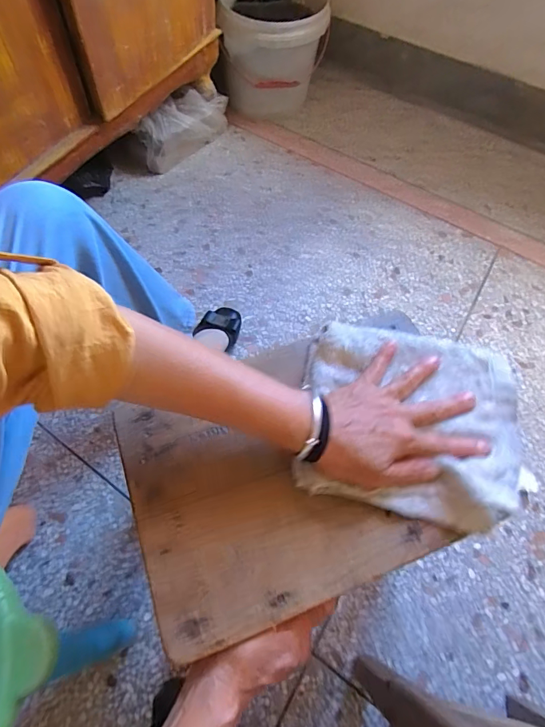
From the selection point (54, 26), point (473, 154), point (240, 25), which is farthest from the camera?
point (473, 154)

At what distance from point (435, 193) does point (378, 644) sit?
36.89 inches

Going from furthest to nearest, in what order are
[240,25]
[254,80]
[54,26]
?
[254,80] > [240,25] > [54,26]

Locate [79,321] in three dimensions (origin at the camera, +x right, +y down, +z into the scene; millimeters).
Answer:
(-125, -30, 253)

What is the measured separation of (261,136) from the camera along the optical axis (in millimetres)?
1069

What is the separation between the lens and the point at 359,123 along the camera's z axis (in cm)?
113.0

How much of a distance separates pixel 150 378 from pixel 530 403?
77.0cm

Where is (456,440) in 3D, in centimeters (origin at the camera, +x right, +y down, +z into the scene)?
(15.3, 5.9, 39.0)

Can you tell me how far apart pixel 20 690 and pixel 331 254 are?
32.77 inches

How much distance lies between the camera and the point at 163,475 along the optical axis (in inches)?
14.57

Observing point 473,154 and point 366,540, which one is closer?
point 366,540

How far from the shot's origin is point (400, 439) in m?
0.361

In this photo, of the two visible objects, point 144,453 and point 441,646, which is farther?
point 441,646

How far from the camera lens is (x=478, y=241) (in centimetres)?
98.2

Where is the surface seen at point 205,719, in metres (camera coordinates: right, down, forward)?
(-0.050, 0.235, 0.315)

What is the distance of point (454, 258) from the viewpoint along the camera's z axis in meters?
0.948

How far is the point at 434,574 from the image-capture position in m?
0.689

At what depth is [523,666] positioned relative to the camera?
0.664m

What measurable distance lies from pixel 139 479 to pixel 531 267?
960 mm

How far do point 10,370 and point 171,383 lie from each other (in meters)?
0.102

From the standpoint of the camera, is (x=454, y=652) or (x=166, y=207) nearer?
(x=454, y=652)

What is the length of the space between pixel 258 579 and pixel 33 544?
46.4 cm

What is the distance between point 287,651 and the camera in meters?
0.349
